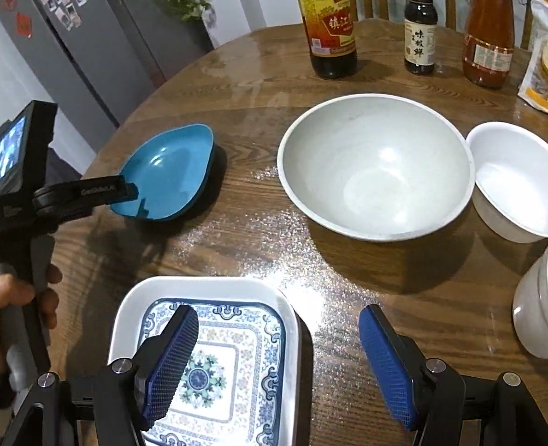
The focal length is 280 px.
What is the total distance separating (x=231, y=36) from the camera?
3.836 ft

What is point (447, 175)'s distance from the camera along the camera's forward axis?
182mm

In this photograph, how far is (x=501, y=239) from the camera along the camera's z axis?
0.581ft

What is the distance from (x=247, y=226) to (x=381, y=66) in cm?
30.2

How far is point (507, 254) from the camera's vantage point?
0.556 ft

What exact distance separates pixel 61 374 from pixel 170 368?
0.249 m

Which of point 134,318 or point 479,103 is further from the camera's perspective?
point 479,103

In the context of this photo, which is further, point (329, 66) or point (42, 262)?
point (329, 66)

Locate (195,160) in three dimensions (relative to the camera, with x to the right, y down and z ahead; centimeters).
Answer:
(-8.7, -6.9, 30.0)

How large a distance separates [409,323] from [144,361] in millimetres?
164

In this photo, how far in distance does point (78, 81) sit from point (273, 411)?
1558 mm

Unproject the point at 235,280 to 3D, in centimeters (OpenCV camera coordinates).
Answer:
(-2.7, 3.9, 19.1)

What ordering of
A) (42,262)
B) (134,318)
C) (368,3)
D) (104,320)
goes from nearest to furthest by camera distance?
(42,262) → (134,318) → (104,320) → (368,3)

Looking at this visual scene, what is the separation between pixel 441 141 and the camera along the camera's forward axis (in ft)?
0.620

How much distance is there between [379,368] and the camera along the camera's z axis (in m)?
0.088

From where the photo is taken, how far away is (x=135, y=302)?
0.672 ft

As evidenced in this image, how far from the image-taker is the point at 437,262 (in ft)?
0.607

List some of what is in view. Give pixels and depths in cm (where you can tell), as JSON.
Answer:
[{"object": "grey fridge", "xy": [66, 25]}, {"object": "blue plate", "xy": [167, 176], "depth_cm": 30.4}, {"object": "large grey bowl", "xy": [374, 172], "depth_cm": 23.2}]
